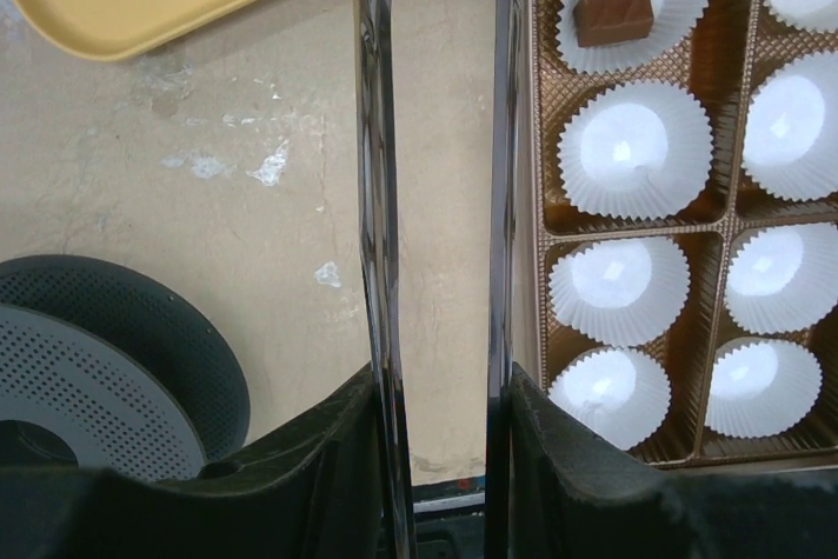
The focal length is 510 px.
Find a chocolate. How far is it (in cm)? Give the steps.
Position in the image: (613, 21)
Edges: (576, 22), (652, 22)
Size in the image = 652 - 576 = 76 px
Real size ≈ 3.6 cm
Depth = focal length * real size / size in the image = 510 * 3.6 / 76 = 24.2 cm
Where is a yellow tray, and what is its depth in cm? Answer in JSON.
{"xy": [107, 31], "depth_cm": 24.2}
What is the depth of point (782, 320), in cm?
30.5
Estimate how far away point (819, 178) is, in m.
0.270
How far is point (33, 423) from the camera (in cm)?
27.3
